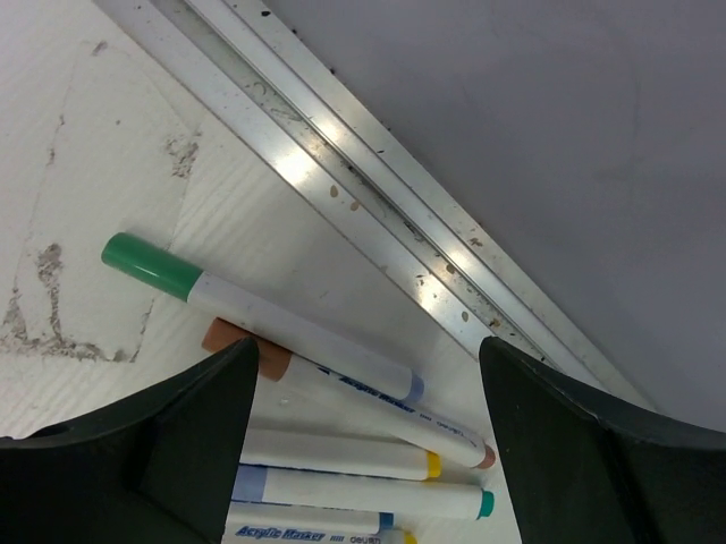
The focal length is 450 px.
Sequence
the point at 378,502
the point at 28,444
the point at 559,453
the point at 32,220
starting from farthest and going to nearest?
1. the point at 378,502
2. the point at 32,220
3. the point at 559,453
4. the point at 28,444

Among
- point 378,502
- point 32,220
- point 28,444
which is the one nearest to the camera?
point 28,444

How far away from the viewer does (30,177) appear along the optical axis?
14.8 centimetres

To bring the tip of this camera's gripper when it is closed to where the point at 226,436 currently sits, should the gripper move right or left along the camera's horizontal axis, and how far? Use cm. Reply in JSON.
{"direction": "left", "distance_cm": 3.7}

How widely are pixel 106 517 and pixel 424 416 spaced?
0.437ft

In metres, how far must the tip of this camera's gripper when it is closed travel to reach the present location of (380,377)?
0.034

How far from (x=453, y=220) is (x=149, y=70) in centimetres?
12.6

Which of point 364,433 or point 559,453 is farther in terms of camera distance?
point 364,433

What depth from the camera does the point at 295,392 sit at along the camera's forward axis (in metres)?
0.169

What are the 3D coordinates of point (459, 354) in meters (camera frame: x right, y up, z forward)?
(0.036, -0.031, 0.184)

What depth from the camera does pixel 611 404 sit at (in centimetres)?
9.1

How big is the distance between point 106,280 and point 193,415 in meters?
0.086

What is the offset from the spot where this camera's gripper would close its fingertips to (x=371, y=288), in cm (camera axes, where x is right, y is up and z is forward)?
(0.1, 1.4, 2.5)

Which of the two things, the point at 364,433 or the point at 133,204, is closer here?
the point at 133,204

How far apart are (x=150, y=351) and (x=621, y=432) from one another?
0.490ft

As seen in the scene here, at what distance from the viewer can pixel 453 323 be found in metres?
0.189

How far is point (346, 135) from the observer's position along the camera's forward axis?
0.174 meters

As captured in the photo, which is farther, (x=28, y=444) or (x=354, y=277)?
(x=354, y=277)

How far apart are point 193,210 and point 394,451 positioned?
12.0cm

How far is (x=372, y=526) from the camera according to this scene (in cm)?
17.4

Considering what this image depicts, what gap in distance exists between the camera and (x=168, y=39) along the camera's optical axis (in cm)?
15.7

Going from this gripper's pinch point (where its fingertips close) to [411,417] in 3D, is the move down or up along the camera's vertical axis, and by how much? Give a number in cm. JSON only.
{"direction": "down", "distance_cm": 3.8}

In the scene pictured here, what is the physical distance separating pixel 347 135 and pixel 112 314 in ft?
0.357

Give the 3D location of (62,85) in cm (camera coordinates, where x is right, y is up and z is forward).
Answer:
(-10.4, 6.5, 14.8)

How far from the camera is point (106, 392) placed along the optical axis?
0.521 feet

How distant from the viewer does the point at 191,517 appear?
0.310 ft

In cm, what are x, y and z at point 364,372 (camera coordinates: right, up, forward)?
(-0.3, -3.6, 17.4)
